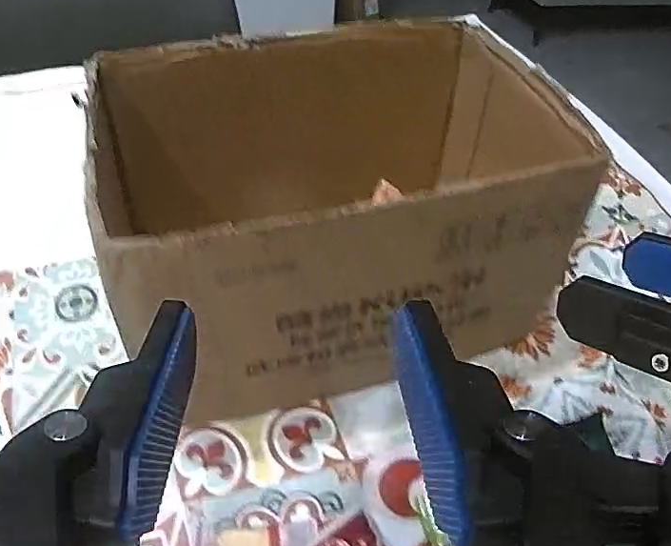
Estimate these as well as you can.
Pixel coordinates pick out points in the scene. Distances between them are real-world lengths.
The direct distance between the spot at (195, 293) and the spot at (627, 336) works out to 0.15 metres.
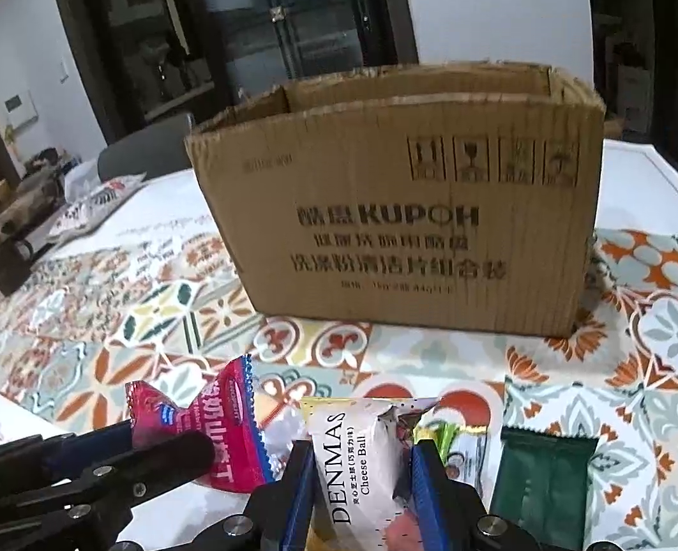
The direct distance between the spot at (673, 480) and the spot at (401, 507) works out to 0.17 metres.
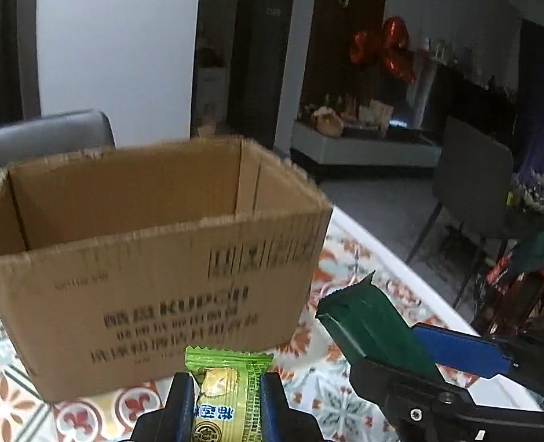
The direct distance between the spot at (389, 411) and the spot at (363, 353) works out to 0.03 metres.
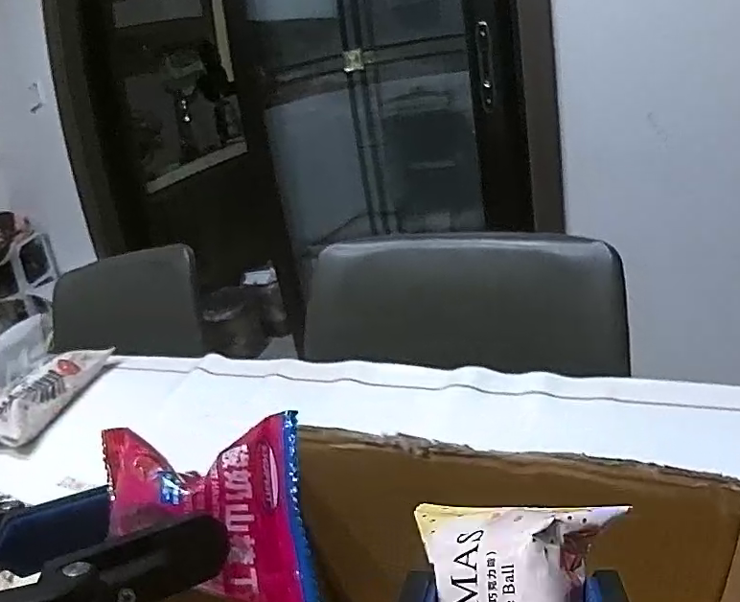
The direct distance between the spot at (622, 335) and the spot at (435, 23) works out to 1.02 metres.
